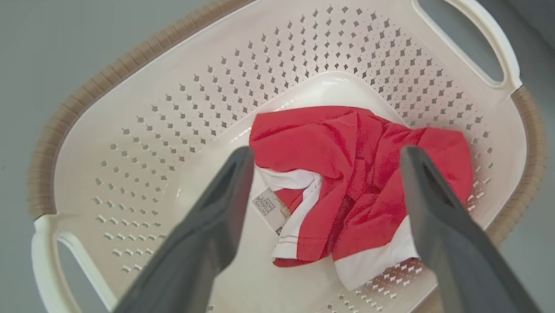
Prompt: What's the distance to point x=61, y=154 from the camera position? In centimetres, please. No need to be exact. Use a full sentence.
Response: In this image, the depth of point x=61, y=154 is roughly 23 cm.

Prompt: Give me the range from the camera to point x=500, y=200. In centimetres, please. No need to be exact. Use a full sentence.
Response: The distance between the lens and point x=500, y=200 is 22 cm.

Prompt: At what distance from the camera does point x=164, y=93 appear? In centimetres, please. No need to be exact. Use a full sentence.
Response: The estimated depth of point x=164, y=93 from the camera is 29 cm.

Prompt: Looking at this photo, what's the depth of point x=449, y=22? In centimetres, please. No need to be exact. Use a full sentence.
Response: The camera sees point x=449, y=22 at a depth of 41 cm.

Prompt: If I'm looking through this camera, how far away is point x=253, y=287? In centimetres, please. No need to be exact. Use a full sentence.
Response: Point x=253, y=287 appears at a camera distance of 33 cm.

Prompt: Compared with point x=48, y=64, is point x=468, y=99 closer to the camera?
Response: Yes.

